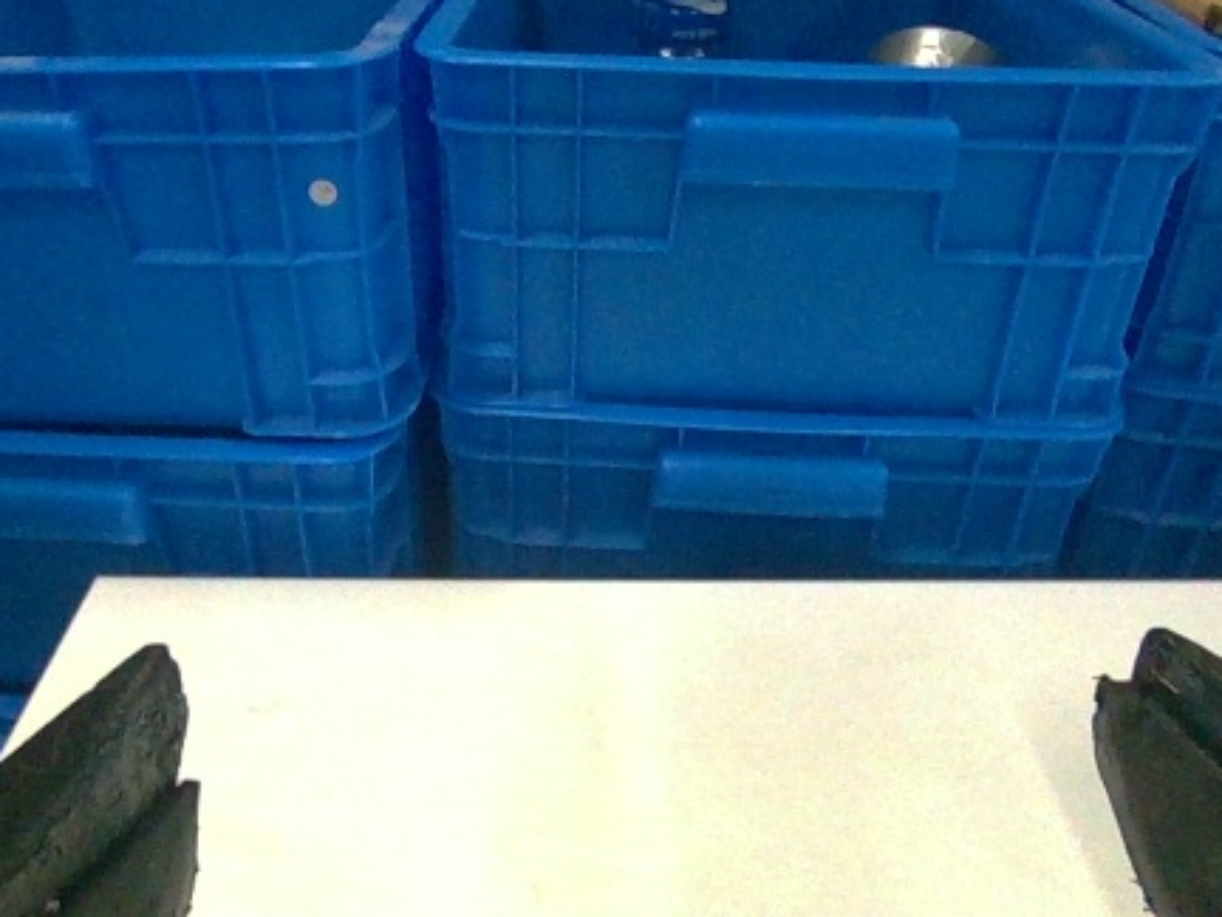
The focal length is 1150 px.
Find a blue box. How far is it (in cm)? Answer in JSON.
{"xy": [603, 488], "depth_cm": 53.7}
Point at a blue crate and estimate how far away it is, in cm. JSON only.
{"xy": [793, 225], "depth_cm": 46.5}
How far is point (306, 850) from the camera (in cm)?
37.7
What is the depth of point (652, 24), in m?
0.739
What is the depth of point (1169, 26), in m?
0.504
